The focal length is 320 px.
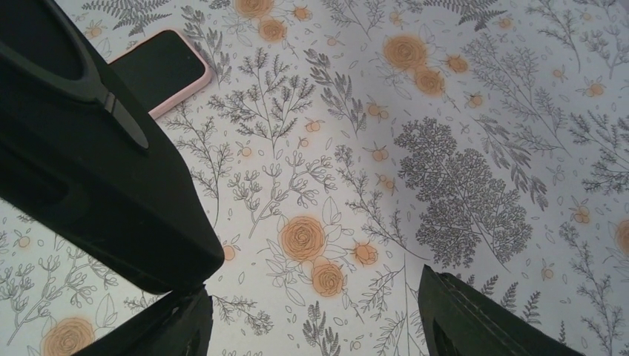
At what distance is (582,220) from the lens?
291 millimetres

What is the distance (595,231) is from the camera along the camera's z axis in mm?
289

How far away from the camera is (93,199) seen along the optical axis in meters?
0.061

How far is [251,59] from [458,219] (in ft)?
0.836

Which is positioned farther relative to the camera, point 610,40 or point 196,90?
point 610,40

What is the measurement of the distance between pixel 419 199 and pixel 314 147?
0.108 metres

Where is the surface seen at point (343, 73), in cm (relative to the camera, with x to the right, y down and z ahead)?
(2.8, -10.9, 32.5)

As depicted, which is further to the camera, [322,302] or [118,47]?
[118,47]

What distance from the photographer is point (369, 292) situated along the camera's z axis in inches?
10.58

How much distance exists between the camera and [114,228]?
0.212 feet

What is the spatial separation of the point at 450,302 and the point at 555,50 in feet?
1.268

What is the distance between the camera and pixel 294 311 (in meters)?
0.263

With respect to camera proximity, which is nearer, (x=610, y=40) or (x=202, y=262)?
(x=202, y=262)

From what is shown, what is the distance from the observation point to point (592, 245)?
0.936 feet

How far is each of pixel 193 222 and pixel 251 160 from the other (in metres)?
0.214

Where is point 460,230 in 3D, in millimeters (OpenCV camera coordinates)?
(130, 44, 285)

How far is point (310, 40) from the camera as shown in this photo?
13.16 inches
